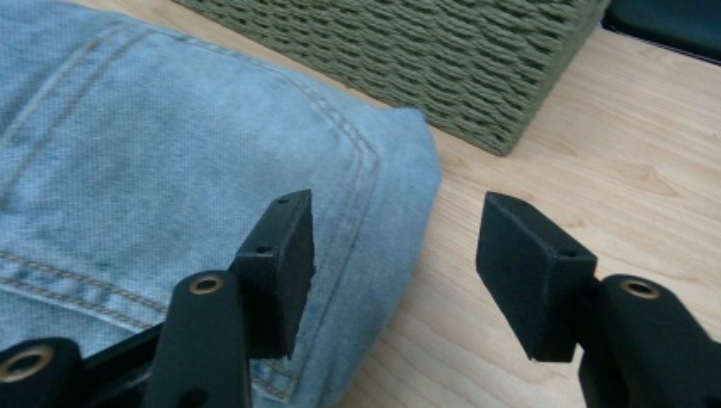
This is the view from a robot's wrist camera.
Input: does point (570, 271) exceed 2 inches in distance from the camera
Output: yes
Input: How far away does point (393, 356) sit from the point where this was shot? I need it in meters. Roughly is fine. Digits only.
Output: 0.18
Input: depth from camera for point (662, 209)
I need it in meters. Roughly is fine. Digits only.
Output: 0.24
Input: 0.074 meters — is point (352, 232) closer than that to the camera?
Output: no
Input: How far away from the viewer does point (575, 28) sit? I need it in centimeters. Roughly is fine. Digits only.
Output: 19
